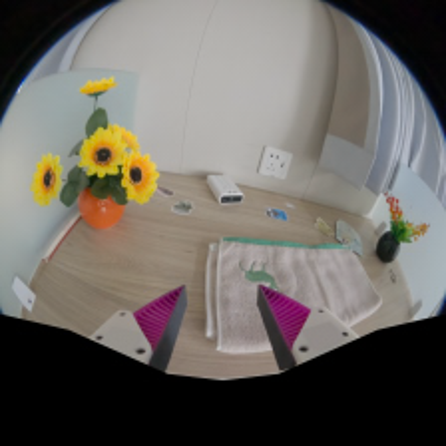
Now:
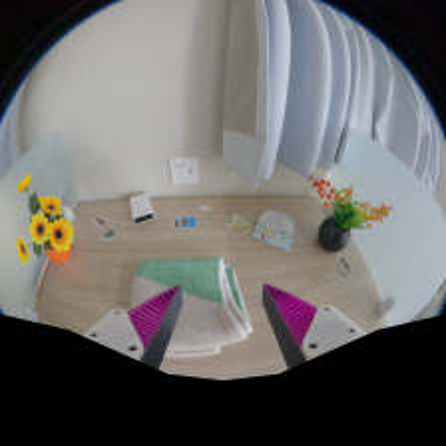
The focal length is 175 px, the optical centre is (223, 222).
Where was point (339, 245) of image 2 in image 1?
[391, 257]
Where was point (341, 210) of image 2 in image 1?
[397, 225]
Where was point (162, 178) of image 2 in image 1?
[250, 164]
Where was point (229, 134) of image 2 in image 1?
[336, 140]
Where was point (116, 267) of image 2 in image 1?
[203, 247]
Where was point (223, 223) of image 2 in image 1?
[311, 223]
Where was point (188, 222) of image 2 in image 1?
[278, 214]
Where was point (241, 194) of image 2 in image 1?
[315, 201]
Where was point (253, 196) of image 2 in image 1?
[324, 205]
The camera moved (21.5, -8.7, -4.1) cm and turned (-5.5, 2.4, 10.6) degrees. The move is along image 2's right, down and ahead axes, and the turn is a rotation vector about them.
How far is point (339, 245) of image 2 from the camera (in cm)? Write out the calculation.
Match in image 1: (391, 257)
Lens distortion: too large to triangulate
Depth by eye ~ 40.0 cm
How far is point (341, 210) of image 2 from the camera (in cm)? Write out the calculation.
Match in image 1: (397, 225)
Lens distortion: too large to triangulate
Depth by eye ~ 37.5 cm
